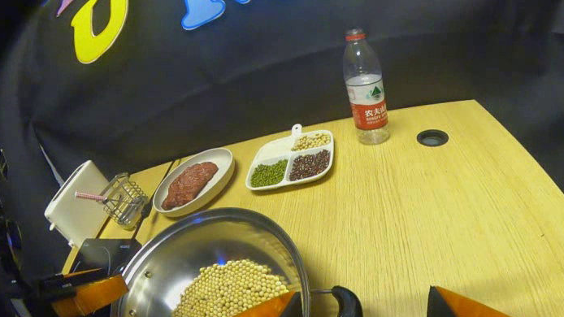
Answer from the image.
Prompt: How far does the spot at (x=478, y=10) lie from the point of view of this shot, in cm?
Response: around 34.2 centimeters

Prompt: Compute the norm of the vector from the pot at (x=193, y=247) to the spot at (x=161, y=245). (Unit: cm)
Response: around 5.2 centimeters

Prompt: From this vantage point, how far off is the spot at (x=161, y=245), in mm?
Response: around 329 millimeters

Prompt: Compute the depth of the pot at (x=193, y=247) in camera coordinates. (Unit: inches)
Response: around 13.2 inches

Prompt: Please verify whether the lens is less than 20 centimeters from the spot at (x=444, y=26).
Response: nope

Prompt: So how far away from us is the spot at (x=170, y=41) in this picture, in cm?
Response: around 54.7 centimeters

